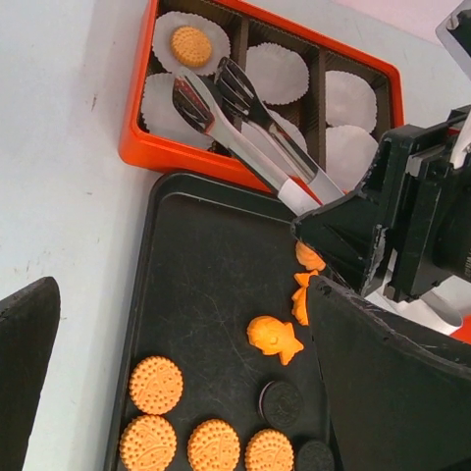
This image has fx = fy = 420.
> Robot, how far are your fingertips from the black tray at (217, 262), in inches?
11.0 in
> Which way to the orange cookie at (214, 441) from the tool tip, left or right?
right
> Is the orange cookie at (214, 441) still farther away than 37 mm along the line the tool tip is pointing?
nope
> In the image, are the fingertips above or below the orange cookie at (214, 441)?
above
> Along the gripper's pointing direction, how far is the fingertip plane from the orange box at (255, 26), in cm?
41.3 cm
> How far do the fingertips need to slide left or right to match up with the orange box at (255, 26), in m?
0.083 m to the right
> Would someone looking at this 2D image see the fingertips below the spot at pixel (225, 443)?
nope
